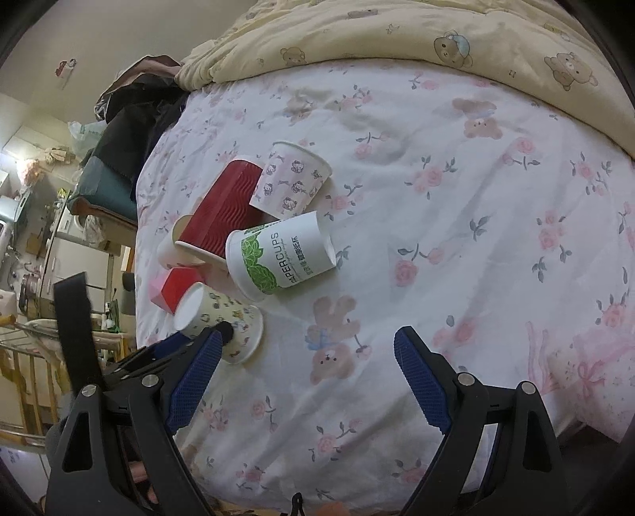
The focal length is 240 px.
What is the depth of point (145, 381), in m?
0.067
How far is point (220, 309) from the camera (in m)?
0.208
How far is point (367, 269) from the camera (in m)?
0.211
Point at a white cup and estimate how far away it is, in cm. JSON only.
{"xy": [294, 172], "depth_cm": 21.7}
